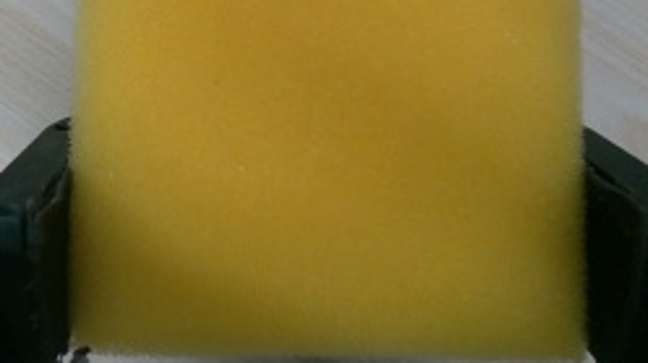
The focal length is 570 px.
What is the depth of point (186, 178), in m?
0.075
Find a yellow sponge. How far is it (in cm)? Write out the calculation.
Pixel: (327, 108)
Edges: (79, 77), (576, 77)
Apparent span = 576 - 79 = 497 px
Real span ≈ 6.7 cm
Depth = focal length · real span / apparent span = 570 · 6.7 / 497 = 7.7 cm
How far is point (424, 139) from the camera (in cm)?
7.5
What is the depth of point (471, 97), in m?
0.075
